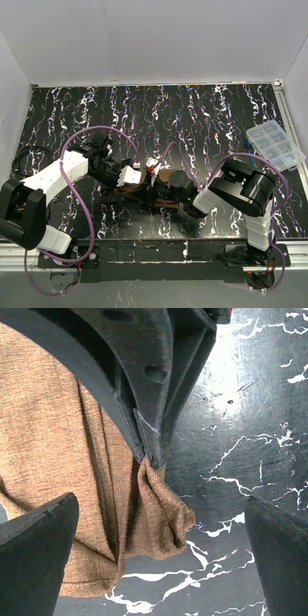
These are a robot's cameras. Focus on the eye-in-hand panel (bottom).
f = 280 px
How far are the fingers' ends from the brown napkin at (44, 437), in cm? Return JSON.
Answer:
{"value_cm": 9.5}
